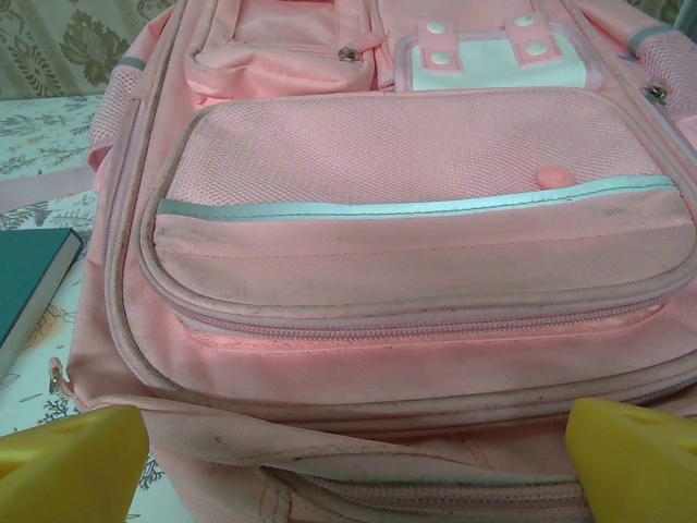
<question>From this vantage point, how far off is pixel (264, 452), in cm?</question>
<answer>11.7 centimeters from the camera.</answer>
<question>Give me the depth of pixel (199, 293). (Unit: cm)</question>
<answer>Estimated at 14.8 centimeters.</answer>
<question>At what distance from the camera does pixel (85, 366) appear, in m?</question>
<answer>Roughly 0.137 meters from the viewpoint.</answer>
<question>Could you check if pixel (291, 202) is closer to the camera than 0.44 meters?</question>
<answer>yes</answer>
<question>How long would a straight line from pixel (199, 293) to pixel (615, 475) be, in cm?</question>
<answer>Somewhere around 12.7 centimeters.</answer>
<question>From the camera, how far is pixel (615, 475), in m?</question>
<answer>Somewhere near 0.078 meters.</answer>
